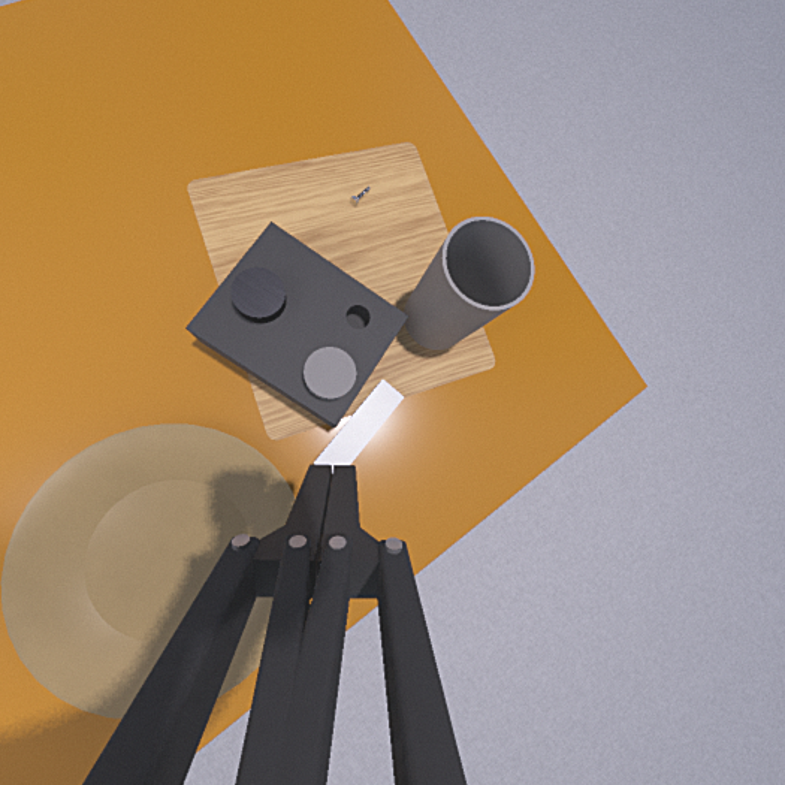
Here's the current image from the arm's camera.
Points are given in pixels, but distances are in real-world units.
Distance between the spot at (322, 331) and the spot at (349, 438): 11.0 cm
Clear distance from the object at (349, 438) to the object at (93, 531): 3.1 cm
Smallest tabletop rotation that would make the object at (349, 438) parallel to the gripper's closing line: 53°
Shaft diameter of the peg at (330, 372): 4.7 cm
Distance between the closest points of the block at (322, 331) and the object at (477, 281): 0.8 cm
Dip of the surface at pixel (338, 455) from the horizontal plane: 0°
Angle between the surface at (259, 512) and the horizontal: 17°
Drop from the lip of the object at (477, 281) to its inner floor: 11.8 cm
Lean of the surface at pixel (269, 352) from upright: 90°
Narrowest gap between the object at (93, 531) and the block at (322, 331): 5.8 cm
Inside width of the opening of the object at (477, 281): 7.3 cm
